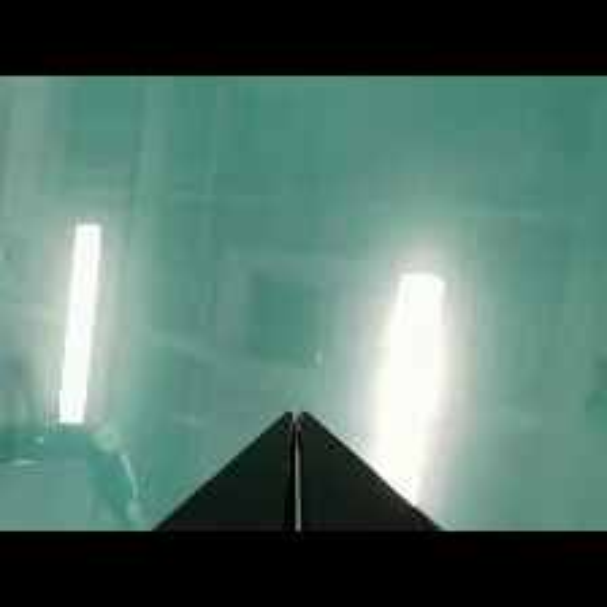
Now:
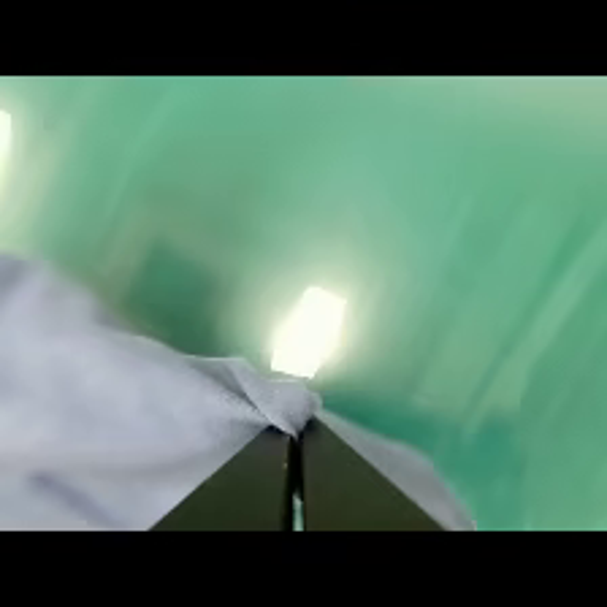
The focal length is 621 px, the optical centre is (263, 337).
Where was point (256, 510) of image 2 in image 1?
on the gripper
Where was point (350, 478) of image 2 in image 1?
on the gripper
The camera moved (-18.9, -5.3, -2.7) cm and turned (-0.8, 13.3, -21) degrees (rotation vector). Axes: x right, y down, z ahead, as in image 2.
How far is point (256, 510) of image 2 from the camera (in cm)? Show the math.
In image 1: it moves with the camera, so can't triangulate
Depth by eye ≈ 11.2 cm
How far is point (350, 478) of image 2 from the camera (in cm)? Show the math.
In image 1: it moves with the camera, so can't triangulate
Depth by eye ≈ 12.2 cm
